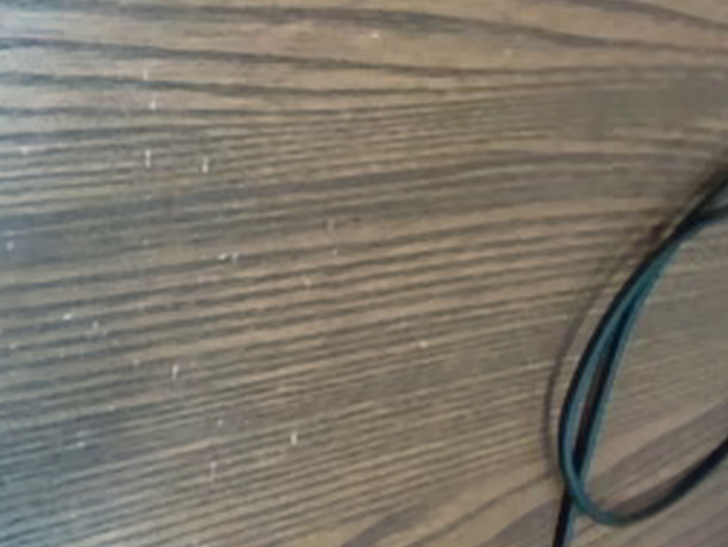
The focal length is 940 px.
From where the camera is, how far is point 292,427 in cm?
21.8

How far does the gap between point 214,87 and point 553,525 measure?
17.9 cm

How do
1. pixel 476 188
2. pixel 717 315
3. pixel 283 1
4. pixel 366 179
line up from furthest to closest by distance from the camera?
pixel 717 315 → pixel 476 188 → pixel 366 179 → pixel 283 1

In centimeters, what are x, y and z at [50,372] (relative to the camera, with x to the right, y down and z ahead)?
(-6.1, 1.9, 17.6)

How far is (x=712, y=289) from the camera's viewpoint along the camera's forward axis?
12.36 inches

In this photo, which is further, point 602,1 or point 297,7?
point 602,1

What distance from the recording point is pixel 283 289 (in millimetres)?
208

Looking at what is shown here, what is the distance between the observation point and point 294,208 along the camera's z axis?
0.205 metres

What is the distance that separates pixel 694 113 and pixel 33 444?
0.680 feet

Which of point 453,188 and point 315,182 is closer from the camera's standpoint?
point 315,182

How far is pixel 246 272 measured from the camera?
0.200m

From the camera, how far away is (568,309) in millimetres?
271

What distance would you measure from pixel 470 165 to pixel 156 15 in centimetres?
8.9

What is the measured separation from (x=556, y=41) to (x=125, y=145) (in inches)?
4.65

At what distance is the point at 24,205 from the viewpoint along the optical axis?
0.167 m

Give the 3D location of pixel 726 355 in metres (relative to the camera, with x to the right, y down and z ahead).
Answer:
(0.121, 0.029, 0.331)

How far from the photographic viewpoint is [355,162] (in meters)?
0.213

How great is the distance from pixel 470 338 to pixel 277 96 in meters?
0.088

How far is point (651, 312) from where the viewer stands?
29.7 centimetres

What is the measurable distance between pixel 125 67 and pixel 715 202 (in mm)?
199

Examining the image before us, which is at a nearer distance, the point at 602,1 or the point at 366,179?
the point at 366,179

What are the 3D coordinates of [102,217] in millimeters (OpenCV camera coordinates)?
(-50, -11, 177)

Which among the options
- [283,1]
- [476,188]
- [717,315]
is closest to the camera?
[283,1]
